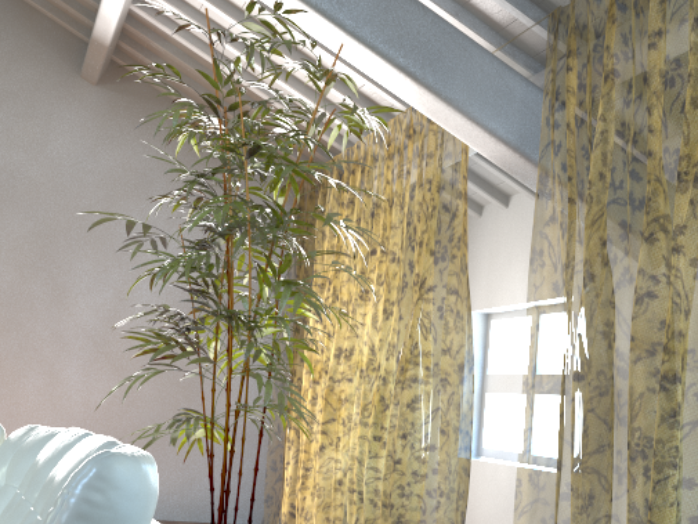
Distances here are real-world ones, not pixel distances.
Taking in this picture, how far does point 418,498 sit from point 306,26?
583 inches

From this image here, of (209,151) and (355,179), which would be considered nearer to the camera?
(209,151)

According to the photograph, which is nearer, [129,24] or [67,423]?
[129,24]

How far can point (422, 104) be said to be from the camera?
5.35 m

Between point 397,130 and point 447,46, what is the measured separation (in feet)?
25.4

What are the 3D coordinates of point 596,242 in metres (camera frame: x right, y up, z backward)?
(3.13, 0.24, -15.47)

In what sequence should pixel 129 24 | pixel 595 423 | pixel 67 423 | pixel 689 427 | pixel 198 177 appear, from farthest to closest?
pixel 595 423 → pixel 689 427 → pixel 67 423 → pixel 129 24 → pixel 198 177

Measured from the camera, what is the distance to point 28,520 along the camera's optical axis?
278cm

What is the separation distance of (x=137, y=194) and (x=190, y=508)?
239 cm

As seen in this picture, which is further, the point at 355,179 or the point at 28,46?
the point at 355,179

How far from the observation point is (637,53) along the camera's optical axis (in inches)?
405

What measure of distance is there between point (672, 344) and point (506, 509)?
8139 millimetres

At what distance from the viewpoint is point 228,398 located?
4656mm

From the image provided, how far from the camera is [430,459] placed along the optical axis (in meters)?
14.0

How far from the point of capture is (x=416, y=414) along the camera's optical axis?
19817 mm

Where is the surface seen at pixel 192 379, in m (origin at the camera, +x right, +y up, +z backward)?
(-1.18, -0.89, -9.27)

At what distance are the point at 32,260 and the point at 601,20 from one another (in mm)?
5189

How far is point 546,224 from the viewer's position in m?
12.1

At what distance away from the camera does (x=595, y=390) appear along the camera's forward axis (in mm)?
14886

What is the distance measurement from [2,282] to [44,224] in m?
0.53

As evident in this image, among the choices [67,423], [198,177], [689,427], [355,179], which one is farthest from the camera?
[355,179]

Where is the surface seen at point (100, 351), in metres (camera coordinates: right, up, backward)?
(-1.84, -0.67, -9.10)

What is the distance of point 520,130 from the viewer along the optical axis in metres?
5.26
